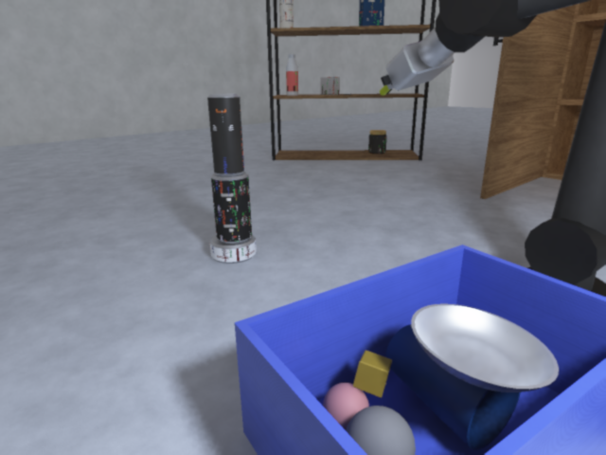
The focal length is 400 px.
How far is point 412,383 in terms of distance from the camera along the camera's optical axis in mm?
382

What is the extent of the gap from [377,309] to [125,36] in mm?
2605

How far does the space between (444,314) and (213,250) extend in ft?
1.509

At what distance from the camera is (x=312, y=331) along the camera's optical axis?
0.378 m

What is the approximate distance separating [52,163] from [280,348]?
1.710 meters

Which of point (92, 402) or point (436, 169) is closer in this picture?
point (92, 402)

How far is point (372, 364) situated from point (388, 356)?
2.14 inches

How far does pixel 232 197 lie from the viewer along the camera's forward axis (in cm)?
69.3

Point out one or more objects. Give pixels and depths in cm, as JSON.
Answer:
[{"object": "can", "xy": [232, 250], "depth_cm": 71.6}, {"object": "ball", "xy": [345, 403], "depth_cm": 35.4}]

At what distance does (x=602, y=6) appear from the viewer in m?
1.242

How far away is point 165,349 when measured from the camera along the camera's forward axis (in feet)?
1.627

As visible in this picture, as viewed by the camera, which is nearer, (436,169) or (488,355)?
(488,355)

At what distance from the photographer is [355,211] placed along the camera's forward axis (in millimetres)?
1005

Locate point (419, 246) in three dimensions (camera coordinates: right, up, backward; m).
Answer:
(0.230, -0.038, -0.789)

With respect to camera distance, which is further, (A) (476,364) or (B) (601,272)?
(B) (601,272)

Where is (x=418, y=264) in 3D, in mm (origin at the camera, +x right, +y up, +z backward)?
(126, -41, -438)

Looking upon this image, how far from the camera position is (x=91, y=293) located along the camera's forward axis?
63.1 centimetres

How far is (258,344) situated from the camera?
12.11 inches
